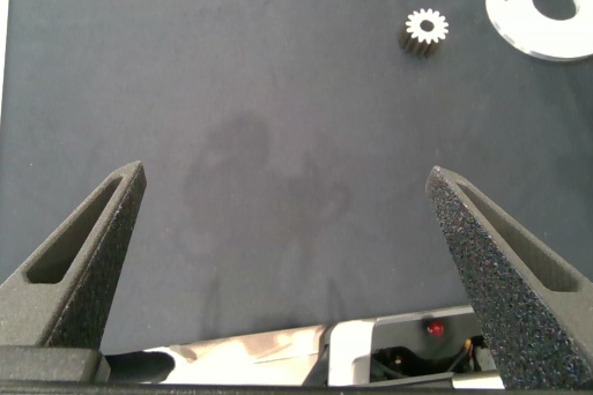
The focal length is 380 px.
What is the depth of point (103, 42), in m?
0.42
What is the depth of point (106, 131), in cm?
38.8
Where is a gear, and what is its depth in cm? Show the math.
Position in the image: (425, 29)
Edge pixels: (406, 24), (442, 40)
Span in pixels = sqrt((442 - 406)**2 + (40 - 24)**2) = 39 px
Physical span ~ 4.0 cm
Distance = focal length * physical span / span in pixels = 380 * 4.0 / 39 = 39.0 cm
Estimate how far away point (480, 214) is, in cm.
9.9
